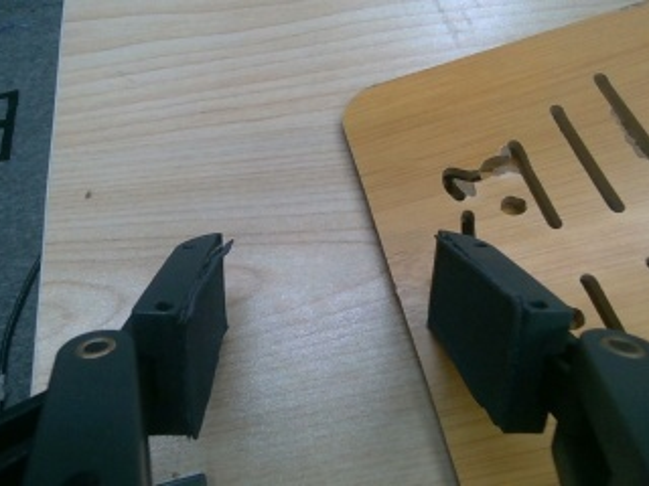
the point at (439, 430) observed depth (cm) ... 10.5
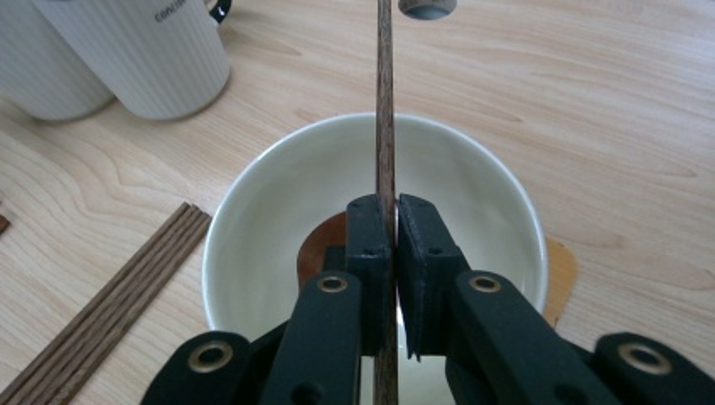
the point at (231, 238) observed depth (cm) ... 14.5
